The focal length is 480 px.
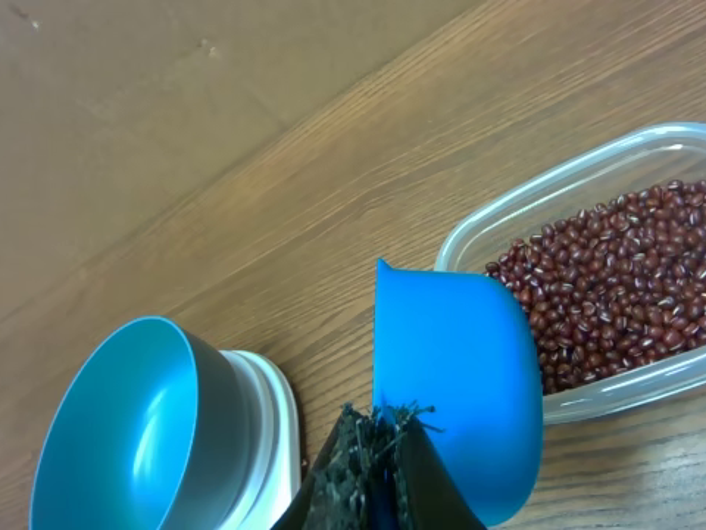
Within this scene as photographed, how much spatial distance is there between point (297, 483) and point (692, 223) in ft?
0.929

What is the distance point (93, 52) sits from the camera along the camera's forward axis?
0.460 metres

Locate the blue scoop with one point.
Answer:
(456,384)

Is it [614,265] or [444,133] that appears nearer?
[614,265]

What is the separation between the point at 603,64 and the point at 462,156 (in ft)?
0.396

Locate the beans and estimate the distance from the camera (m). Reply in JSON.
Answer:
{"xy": [631, 280], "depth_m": 0.215}

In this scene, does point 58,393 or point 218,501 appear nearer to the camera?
point 218,501

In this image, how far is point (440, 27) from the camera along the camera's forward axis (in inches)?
18.04

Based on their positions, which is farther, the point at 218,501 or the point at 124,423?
the point at 124,423

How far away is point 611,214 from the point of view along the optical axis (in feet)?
0.774

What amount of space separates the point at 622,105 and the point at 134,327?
376 mm

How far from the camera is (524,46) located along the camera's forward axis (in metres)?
0.384

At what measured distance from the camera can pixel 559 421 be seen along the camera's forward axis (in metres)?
0.200

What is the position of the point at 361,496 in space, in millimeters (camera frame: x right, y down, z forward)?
(1, 30, 62)

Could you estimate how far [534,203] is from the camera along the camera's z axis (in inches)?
9.68

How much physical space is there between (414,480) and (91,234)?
696 millimetres

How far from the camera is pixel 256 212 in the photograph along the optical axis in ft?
1.677

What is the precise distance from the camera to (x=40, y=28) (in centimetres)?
43.9

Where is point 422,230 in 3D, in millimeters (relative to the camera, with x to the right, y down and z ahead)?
(55, -27, 368)
